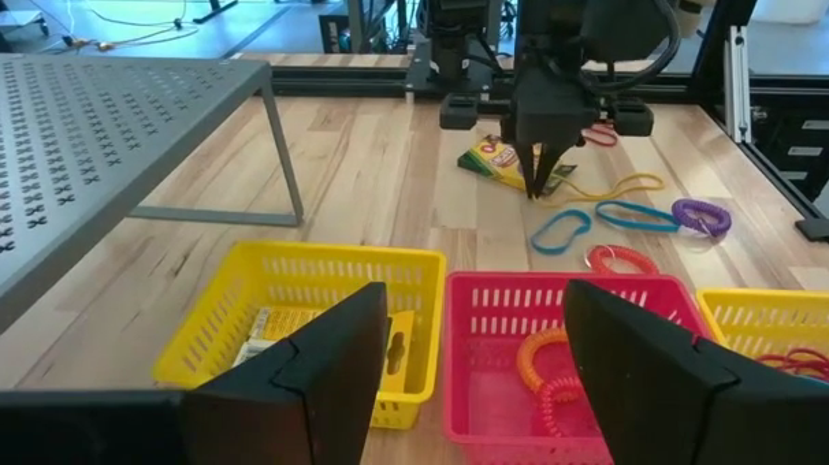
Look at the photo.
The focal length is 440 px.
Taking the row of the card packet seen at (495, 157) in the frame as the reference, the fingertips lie below it.
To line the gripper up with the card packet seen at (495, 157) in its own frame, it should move 5.0 cm to the right and 4.6 cm down.
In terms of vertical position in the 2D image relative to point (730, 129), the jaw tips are further down.
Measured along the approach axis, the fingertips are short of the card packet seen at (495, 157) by 39.5 cm.
